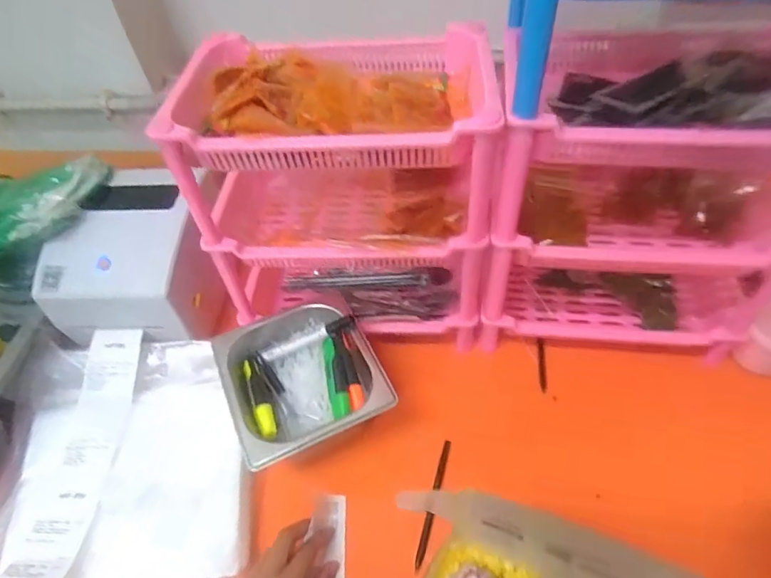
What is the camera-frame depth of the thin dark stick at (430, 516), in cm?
54.7
